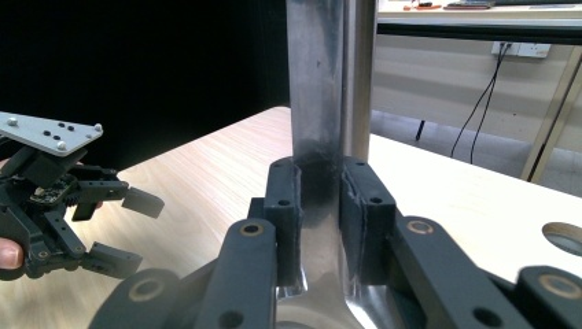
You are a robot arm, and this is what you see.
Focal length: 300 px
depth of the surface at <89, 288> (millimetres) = 309
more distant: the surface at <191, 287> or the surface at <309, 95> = surface at <309, 95>
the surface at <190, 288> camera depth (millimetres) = 61
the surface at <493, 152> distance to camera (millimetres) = 1577
